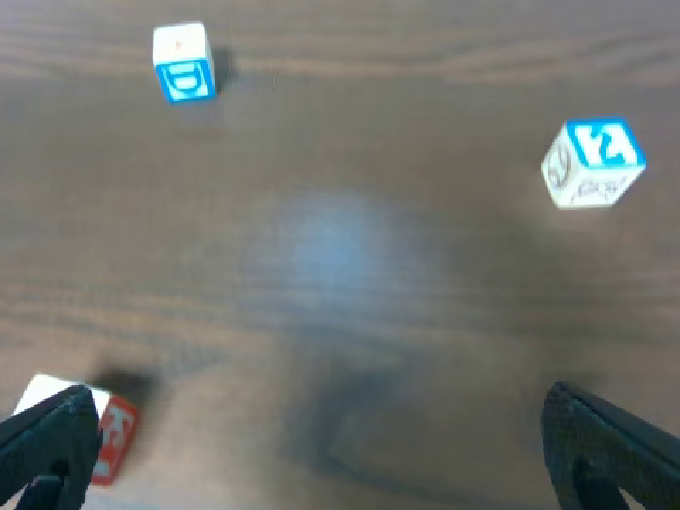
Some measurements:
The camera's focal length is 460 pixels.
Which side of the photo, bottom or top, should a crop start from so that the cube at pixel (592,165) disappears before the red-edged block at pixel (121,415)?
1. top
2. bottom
1.

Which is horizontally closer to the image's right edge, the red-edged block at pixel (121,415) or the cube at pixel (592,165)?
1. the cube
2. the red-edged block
1.

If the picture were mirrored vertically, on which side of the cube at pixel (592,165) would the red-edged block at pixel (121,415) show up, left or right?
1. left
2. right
1.

